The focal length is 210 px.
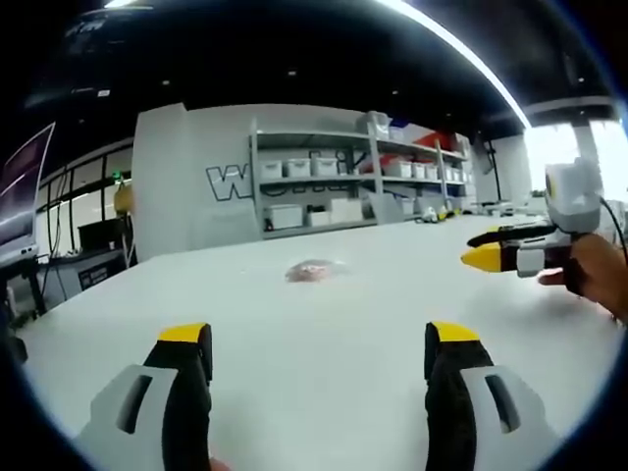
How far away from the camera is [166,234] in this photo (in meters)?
2.286

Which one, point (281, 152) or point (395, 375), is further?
point (281, 152)

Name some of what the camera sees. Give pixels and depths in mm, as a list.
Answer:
- white tabletop [323,342]: 175 mm
- resealable bag [314,270]: 369 mm

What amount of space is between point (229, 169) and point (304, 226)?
4.496ft

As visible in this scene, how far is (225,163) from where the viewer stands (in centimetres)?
262.5

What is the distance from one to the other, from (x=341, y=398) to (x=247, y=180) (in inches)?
118.83

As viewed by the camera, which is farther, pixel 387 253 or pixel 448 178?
pixel 448 178

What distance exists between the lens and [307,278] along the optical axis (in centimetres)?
36.6

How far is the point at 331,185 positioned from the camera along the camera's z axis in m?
3.341

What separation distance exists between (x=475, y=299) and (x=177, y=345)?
0.953 feet

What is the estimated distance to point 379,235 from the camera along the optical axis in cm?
82.9

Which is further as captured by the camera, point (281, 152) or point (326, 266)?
point (281, 152)

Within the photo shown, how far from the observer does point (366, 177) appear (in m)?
2.833

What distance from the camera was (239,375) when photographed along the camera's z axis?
0.426 ft

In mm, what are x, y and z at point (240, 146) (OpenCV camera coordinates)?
(-1130, -1313, 2700)

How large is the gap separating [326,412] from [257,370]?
0.230 feet

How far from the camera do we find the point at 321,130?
10.566 feet

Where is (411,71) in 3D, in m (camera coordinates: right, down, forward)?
(1.593, -2.788, 2.387)
